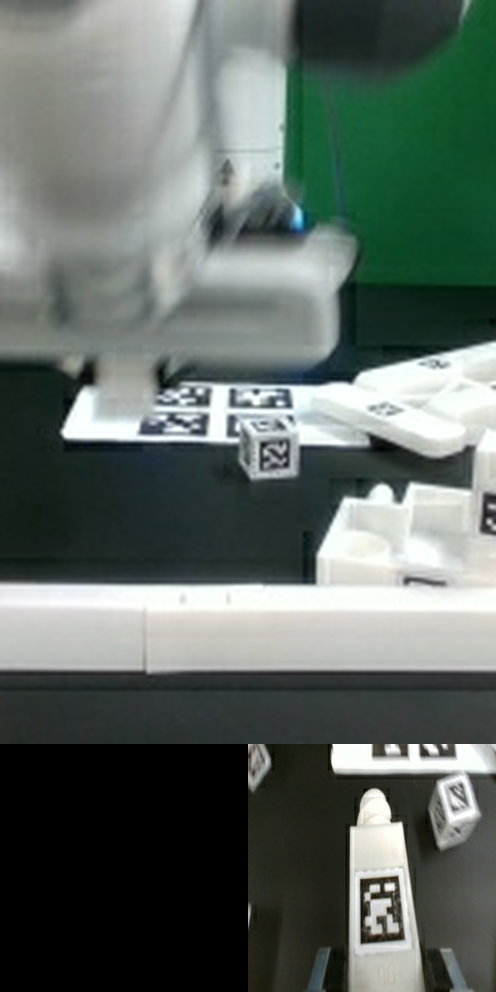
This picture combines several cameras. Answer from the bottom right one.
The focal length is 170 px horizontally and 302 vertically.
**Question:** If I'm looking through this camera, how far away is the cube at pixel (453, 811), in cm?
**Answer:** approximately 17.2 centimeters

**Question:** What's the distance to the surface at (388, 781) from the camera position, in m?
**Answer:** approximately 0.219 meters

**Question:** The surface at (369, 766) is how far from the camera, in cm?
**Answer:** approximately 22.4 centimeters

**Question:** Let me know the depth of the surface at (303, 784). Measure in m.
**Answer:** approximately 0.219 meters

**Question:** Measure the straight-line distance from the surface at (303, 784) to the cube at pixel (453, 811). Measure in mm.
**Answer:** approximately 174 millimeters

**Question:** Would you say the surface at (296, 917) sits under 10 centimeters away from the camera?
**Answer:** no

